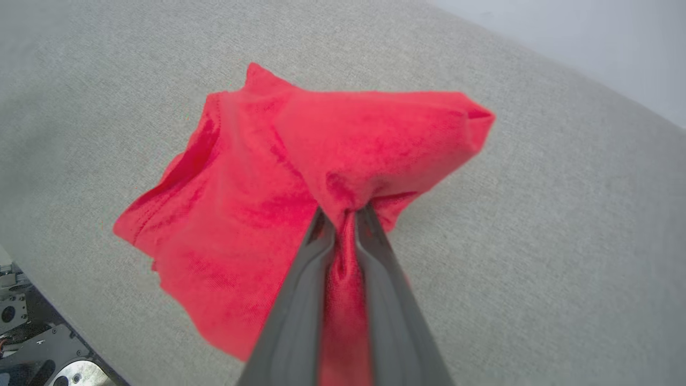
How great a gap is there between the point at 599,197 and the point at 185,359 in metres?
0.381

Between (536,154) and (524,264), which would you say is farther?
(536,154)

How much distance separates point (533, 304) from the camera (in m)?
0.198

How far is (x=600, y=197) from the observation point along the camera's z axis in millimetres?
232

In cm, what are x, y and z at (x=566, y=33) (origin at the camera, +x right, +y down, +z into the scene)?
(37.3, -25.8, 41.3)

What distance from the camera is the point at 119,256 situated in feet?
0.706

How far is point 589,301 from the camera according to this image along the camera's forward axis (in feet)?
0.659

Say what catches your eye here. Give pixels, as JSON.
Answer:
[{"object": "fabric", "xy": [300, 177]}]

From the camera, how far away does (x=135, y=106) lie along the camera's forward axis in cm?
25.3

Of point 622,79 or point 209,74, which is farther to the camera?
point 622,79

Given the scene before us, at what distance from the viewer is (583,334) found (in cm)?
19.3

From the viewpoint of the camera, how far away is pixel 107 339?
209 mm

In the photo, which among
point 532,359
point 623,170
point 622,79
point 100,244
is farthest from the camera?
point 622,79

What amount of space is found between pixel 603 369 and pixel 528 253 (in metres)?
0.101

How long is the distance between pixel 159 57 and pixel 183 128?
0.101 m

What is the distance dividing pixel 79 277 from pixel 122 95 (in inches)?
6.97

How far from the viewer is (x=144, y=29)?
0.289 m

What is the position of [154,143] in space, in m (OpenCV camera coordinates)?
(-0.173, -0.042, 0.239)
